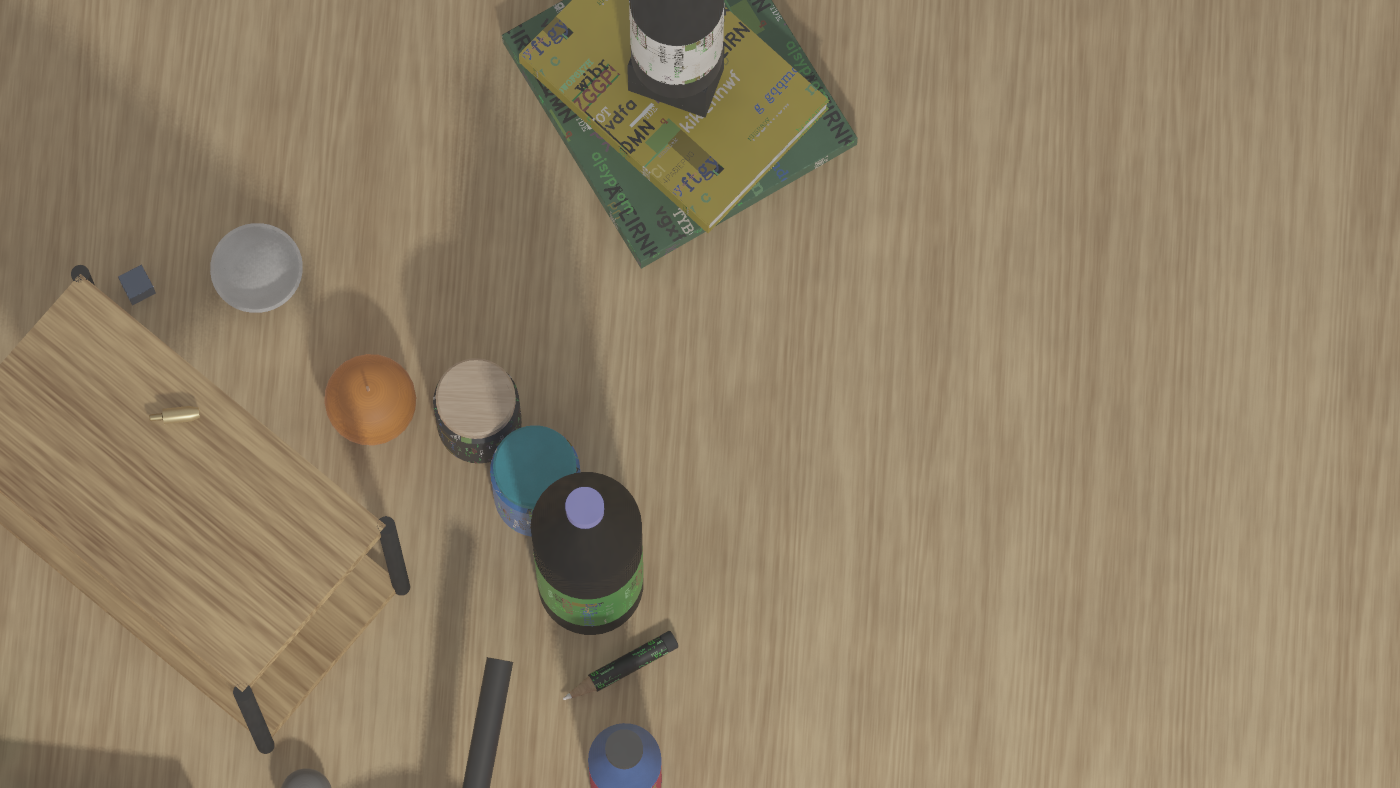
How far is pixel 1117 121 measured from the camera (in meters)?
4.723

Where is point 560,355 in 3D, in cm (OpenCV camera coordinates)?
(-11.7, -3.2, 467.5)

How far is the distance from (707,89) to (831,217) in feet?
0.584

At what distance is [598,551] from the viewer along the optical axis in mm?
4370

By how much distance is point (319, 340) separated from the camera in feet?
15.343

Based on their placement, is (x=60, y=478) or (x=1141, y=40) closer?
(x=60, y=478)

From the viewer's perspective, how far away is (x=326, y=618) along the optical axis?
4.606m

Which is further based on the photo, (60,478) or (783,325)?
(783,325)

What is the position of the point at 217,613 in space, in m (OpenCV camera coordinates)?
(-0.378, 0.172, 4.367)

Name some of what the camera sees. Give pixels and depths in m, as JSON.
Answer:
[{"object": "marker", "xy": [626, 665], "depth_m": 4.599}, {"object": "bottle", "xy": [625, 758], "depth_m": 4.413}]

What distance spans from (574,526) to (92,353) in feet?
1.354

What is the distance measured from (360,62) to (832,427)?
510mm

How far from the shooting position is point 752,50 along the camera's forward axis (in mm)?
4686

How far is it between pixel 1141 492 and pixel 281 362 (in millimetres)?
727

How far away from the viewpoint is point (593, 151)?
15.391 ft

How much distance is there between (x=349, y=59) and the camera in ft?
15.526

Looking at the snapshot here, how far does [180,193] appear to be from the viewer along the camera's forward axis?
4.705 m
